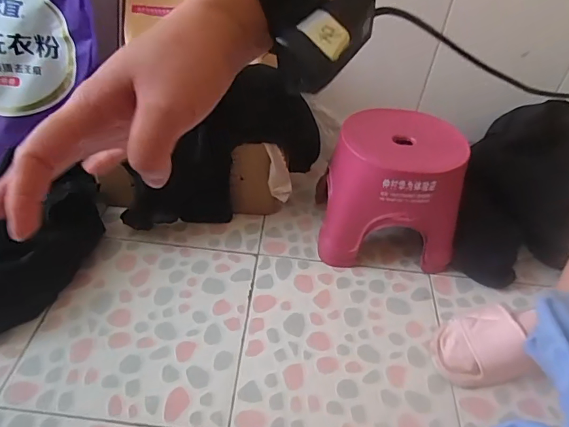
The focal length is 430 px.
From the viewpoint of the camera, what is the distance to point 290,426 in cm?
55.5

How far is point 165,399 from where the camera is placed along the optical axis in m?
0.570

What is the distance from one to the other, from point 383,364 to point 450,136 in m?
0.382

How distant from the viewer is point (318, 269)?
0.751 metres

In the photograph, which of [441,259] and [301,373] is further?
[441,259]

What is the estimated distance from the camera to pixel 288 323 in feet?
2.192

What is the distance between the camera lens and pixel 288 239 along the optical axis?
798 mm

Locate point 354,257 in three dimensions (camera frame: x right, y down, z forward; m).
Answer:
(0.121, 0.076, 0.746)

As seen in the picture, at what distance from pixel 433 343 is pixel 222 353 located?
0.313 metres

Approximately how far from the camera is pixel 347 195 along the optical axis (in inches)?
26.61

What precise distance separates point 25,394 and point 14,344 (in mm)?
81

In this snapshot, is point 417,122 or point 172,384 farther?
point 417,122

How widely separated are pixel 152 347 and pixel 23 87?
557mm

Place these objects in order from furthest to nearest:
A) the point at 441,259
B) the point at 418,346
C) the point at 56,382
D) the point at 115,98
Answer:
the point at 441,259
the point at 418,346
the point at 56,382
the point at 115,98

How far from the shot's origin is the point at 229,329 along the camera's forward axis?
0.653m

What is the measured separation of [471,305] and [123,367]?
1.789ft

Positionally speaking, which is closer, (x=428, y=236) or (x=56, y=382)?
(x=56, y=382)

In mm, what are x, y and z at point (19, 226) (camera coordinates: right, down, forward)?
(-128, 6, 208)

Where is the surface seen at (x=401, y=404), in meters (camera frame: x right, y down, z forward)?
(0.159, 0.259, 0.583)

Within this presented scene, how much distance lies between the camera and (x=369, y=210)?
0.678m

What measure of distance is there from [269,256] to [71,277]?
1.079ft

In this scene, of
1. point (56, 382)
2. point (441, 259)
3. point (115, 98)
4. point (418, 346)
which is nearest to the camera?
point (115, 98)

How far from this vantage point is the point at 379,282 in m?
0.737
